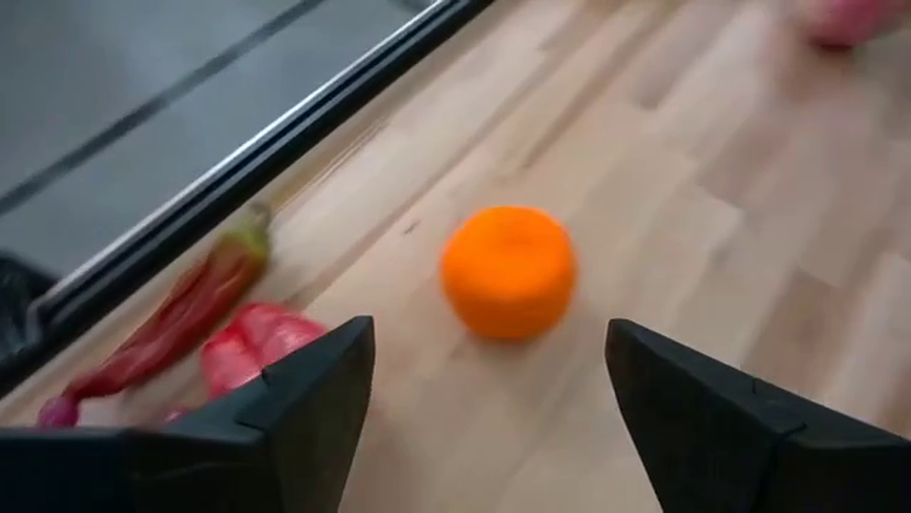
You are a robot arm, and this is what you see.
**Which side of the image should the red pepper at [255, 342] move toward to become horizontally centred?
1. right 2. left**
1

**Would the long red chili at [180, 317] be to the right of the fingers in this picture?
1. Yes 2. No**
2

